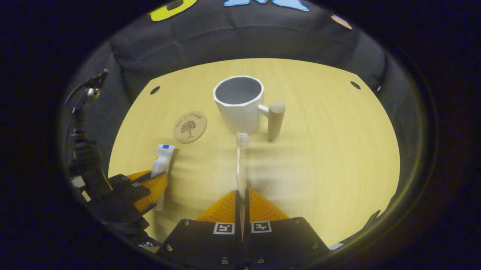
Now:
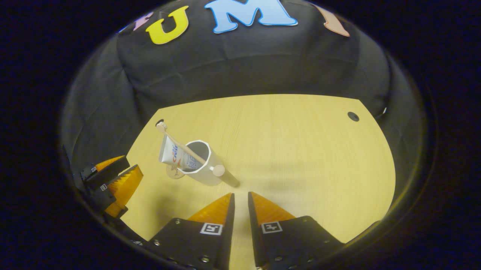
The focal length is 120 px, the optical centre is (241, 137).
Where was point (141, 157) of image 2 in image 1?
[135, 132]
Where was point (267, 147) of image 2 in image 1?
[293, 102]
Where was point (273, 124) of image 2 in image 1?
[292, 84]
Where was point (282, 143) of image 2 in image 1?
[306, 99]
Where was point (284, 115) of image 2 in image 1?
[299, 78]
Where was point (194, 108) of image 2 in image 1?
[196, 73]
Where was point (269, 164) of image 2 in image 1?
[301, 117]
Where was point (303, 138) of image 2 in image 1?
[322, 97]
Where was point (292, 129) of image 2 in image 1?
[310, 89]
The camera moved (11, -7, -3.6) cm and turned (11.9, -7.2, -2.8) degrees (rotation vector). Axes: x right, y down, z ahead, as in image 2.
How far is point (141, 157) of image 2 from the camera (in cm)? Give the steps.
Same point in image 1: (135, 132)
Lens distortion: too large to triangulate
Depth ≈ 40.6 cm
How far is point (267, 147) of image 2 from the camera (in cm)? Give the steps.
Same point in image 1: (293, 102)
Lens distortion: too large to triangulate
Depth ≈ 31.8 cm
